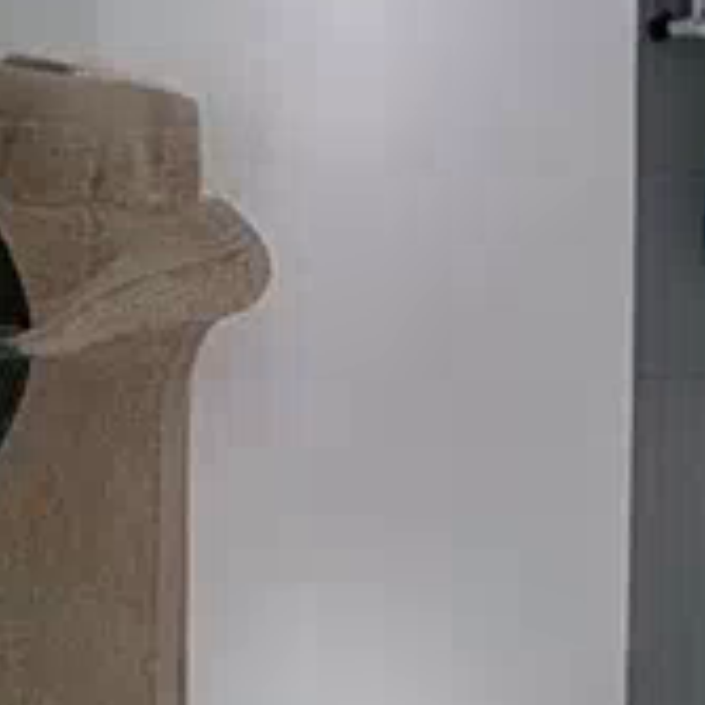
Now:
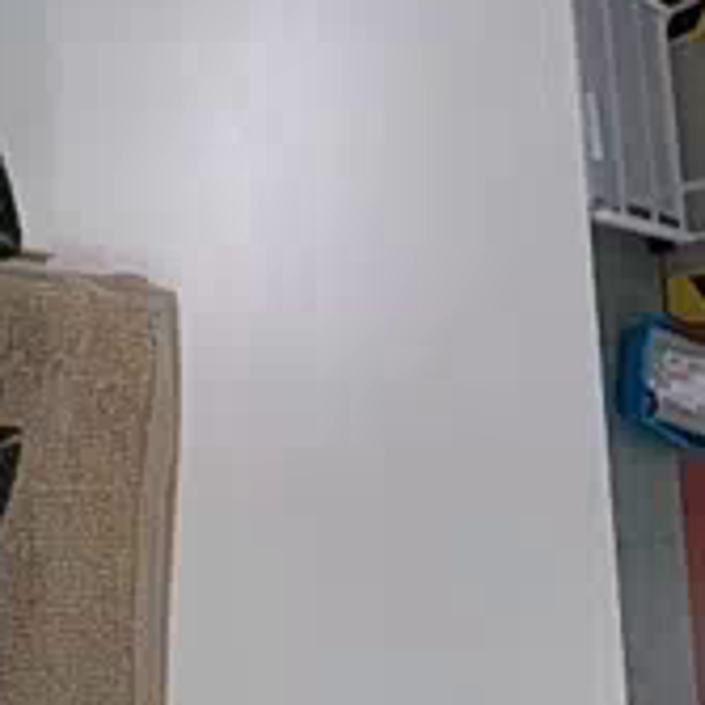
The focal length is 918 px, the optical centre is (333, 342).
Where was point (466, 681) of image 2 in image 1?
[472, 469]
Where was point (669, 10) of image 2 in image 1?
out of view
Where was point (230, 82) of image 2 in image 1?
out of view
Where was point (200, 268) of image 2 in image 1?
[230, 83]
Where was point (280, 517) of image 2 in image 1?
[302, 314]
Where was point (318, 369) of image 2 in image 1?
[343, 181]
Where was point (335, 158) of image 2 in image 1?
out of view
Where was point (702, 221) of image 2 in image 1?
out of view
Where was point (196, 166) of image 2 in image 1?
out of view
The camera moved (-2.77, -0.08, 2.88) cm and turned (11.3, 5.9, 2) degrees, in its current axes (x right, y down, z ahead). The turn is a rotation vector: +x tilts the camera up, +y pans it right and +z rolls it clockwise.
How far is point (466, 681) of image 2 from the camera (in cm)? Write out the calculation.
In image 1: (472, 469)
Lens distortion: small
Corrected for the turn = (472, 469) rotated by (-11.3, -5.9, -2) degrees = (388, 655)
Disparity in x = 388 − 466 = -78 px
Pixels from centre = 388 − 333 = 55 px
Depth = (focal length × move right − pixels from centre × move ahead) ÷ disparity = (918 × (-2.77) − 55 × 2.88) ÷ (-78) = (-2542.86 − 158.4) ÷ (-78) = -2701.26 ÷ (-78) = 34.6 cm
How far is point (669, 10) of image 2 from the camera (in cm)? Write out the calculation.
In image 1: out of view, so can't triangulate
Depth by eye ≈ 207.2 cm
